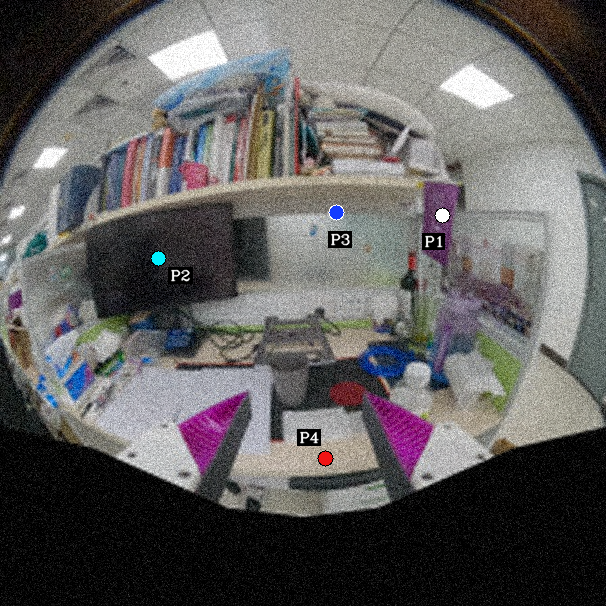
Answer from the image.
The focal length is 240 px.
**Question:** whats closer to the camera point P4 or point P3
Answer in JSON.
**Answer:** {"result": "point P4"}

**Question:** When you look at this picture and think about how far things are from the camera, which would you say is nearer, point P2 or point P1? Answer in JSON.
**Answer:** {"result": "point P1"}

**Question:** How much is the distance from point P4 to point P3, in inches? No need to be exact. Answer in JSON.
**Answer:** {"result_in": 28}

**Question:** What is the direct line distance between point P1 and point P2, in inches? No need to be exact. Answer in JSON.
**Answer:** {"result_in": 32}

